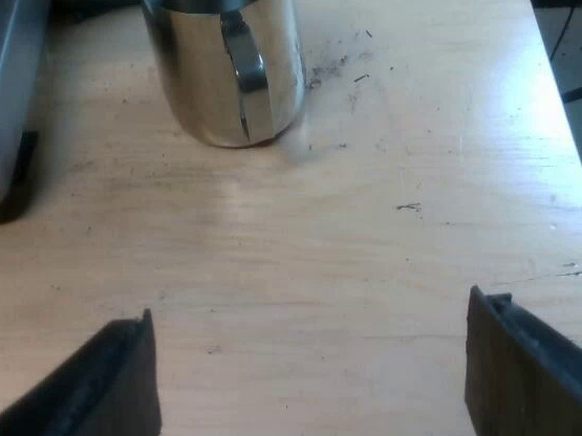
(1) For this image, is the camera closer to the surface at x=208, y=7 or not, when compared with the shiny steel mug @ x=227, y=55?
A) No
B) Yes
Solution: A
